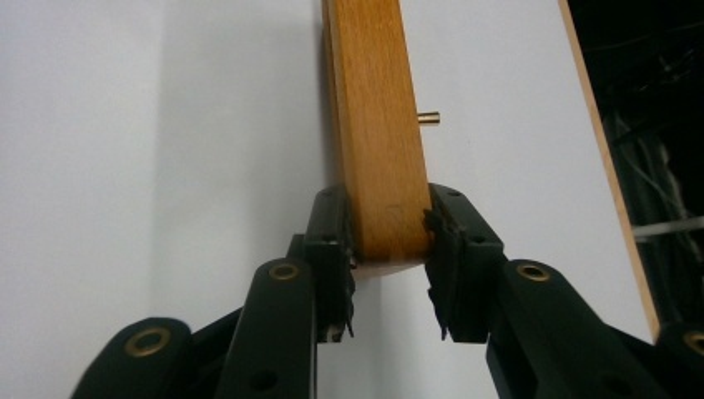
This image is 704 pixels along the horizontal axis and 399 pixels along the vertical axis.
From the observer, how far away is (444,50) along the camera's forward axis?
0.291 m

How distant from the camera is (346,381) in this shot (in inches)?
7.41

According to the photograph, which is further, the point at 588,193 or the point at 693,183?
the point at 693,183

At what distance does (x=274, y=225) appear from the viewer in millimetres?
193

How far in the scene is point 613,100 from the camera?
1.635 meters

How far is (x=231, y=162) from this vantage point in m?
0.191

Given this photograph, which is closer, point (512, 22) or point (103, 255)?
point (103, 255)

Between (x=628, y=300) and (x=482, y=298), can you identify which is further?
(x=628, y=300)

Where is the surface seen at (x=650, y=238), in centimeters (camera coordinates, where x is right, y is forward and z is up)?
(129.5, 155.3, -17.1)

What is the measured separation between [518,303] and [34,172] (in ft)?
0.620

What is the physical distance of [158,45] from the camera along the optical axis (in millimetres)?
189

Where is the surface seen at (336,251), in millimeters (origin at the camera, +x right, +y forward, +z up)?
(-3, 76, -11)

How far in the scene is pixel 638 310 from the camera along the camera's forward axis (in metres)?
0.321

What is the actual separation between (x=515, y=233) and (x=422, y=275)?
0.096 metres

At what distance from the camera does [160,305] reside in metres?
0.160

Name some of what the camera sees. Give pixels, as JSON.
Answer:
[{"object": "brass-toned pin", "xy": [429, 118]}]

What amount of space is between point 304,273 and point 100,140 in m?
0.149

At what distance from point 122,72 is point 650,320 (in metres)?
0.458
